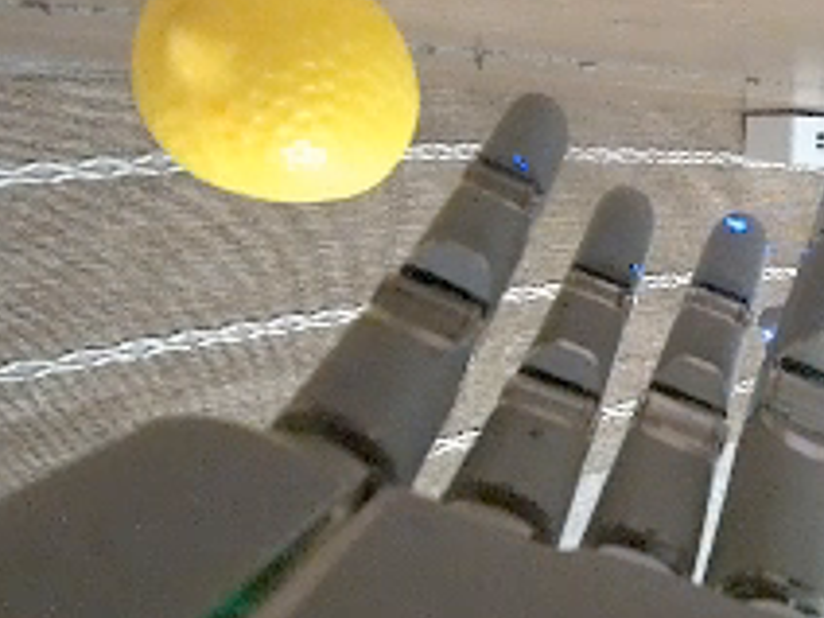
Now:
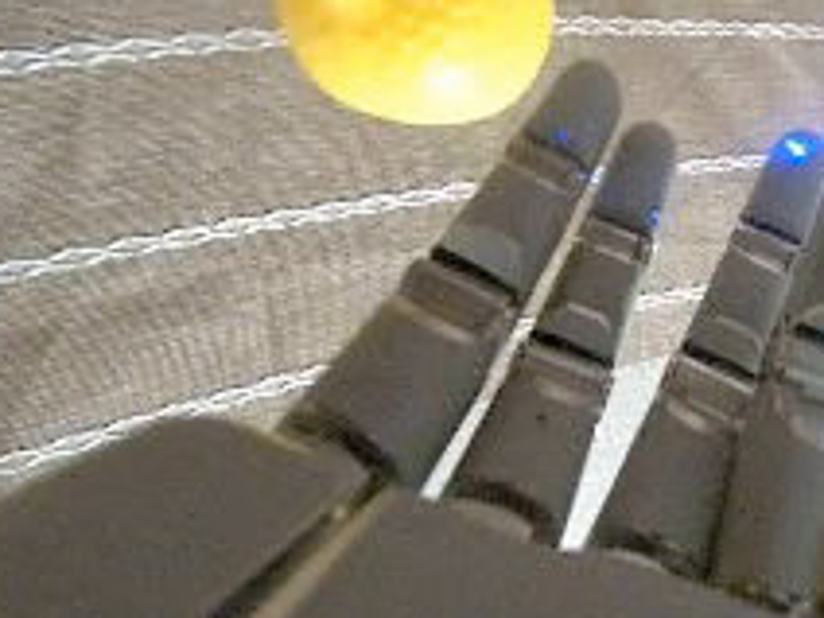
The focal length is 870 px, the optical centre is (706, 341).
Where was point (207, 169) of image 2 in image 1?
[110, 290]
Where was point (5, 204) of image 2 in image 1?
out of view
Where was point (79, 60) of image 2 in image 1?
out of view
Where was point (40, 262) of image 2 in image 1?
out of view
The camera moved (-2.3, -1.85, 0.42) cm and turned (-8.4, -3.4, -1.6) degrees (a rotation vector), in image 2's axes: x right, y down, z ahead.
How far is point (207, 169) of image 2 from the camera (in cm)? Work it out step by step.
Match in image 1: (110, 290)
Lens distortion: small, but non-square pixels can throw off triangulation
Depth by eye ≈ 54.0 cm
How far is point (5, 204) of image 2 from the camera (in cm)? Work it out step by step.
Match in image 1: out of view, so can't triangulate
Depth by eye ≈ 49.1 cm
